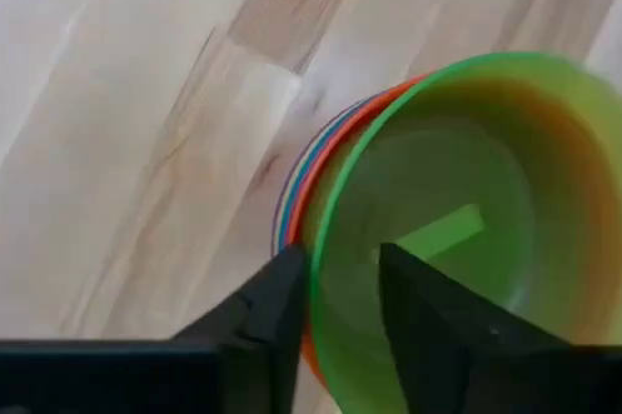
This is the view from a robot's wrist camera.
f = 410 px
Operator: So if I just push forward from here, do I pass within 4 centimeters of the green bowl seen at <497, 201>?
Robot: nope
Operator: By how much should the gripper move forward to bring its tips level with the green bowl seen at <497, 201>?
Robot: Roughly 4.7 centimeters ahead of the tips.
